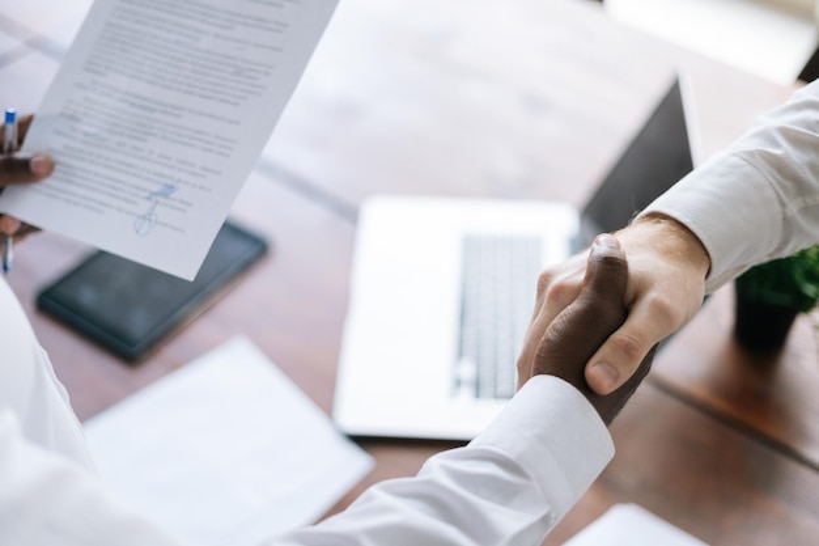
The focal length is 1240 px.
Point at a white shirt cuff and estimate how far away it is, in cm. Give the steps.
Pixel: (552, 439)
Opposite edges: (516, 394), (590, 485)
Apparent size = √((590 - 516)² + (485 - 394)²) = 117 px
True size ≈ 8.9 cm
Distance from the camera = focal length · true size / apparent size = 1240 · 8.9 / 117 = 94.3 cm
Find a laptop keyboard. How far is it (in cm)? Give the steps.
Pixel: (495, 312)
Opposite edges: (482, 397), (506, 236)
Apparent size = √((506 - 482)² + (397 - 236)²) = 163 px
True size ≈ 17.3 cm
Distance from the camera = focal length · true size / apparent size = 1240 · 17.3 / 163 = 131.6 cm
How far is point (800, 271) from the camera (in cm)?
120.3
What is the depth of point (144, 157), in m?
1.13
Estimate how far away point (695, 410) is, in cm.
122.8
